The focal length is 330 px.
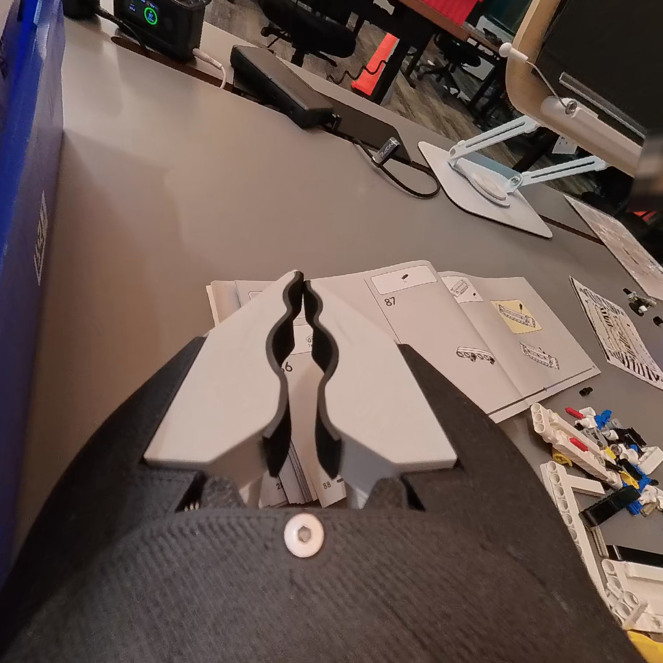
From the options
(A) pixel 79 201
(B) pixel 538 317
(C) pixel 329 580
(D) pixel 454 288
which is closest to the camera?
(C) pixel 329 580

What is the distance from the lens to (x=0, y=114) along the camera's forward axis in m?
0.086

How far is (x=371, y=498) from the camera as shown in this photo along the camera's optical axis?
6.1 cm

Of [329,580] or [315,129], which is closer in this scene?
[329,580]

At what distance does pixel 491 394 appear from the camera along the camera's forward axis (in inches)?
8.53

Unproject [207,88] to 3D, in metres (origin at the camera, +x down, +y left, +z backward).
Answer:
(-0.252, 0.129, -0.316)

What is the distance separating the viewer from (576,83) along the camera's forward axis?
0.324m

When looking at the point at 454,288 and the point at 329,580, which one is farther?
the point at 454,288

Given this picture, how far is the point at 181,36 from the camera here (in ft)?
0.980

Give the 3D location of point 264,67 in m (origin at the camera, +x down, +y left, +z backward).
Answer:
(-0.308, 0.079, -0.357)

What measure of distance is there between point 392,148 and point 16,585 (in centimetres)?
42.4

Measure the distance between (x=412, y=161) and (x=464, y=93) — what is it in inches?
210.91

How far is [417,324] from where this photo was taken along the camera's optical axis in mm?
231

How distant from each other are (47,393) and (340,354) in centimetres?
12.9

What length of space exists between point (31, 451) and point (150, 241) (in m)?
0.124

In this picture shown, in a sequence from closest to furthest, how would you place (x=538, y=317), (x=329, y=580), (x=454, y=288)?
(x=329, y=580) → (x=454, y=288) → (x=538, y=317)

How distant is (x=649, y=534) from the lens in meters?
0.261

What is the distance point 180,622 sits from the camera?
0.043 metres

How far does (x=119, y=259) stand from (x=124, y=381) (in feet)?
0.244

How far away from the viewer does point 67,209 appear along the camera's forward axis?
0.580ft

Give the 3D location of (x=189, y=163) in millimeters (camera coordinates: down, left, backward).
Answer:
(-134, 113, -245)

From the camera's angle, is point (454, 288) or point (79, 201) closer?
point (79, 201)

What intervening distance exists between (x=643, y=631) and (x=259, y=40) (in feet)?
11.038
